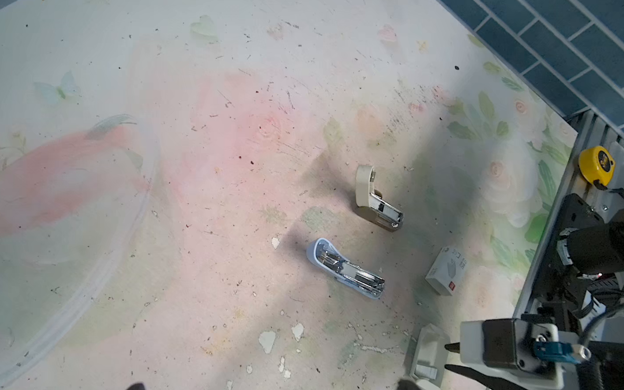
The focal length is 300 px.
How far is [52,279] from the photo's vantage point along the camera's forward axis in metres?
0.24

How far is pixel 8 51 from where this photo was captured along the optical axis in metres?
0.30

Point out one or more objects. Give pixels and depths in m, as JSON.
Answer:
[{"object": "yellow tape measure", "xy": [597, 164], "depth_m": 0.574}]

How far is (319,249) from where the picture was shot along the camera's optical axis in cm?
32.9

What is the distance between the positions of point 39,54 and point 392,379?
529 mm

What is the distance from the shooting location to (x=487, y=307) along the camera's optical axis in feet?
1.38

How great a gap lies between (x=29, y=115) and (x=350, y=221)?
379 millimetres

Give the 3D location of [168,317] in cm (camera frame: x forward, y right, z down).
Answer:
(27.0, -14.4, 11.5)

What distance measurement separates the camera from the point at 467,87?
1.836 feet

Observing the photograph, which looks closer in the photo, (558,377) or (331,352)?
(558,377)

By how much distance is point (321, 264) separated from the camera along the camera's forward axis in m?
0.33

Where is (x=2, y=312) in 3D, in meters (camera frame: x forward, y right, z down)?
(0.221, -0.277, 0.097)

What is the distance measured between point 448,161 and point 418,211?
103mm

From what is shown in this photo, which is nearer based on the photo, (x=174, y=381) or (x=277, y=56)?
(x=174, y=381)

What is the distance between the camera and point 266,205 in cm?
35.0

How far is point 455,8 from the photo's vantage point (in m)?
0.67

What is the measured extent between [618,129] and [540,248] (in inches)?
13.64
